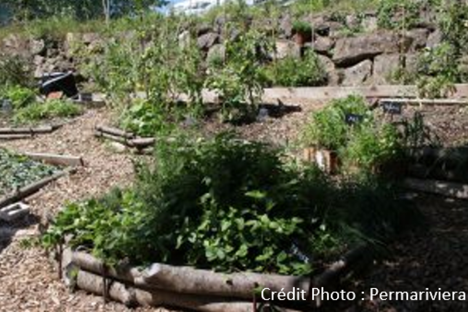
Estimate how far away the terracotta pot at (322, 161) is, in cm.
596.1
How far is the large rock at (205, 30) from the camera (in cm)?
1318.8
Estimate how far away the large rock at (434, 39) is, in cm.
995.3
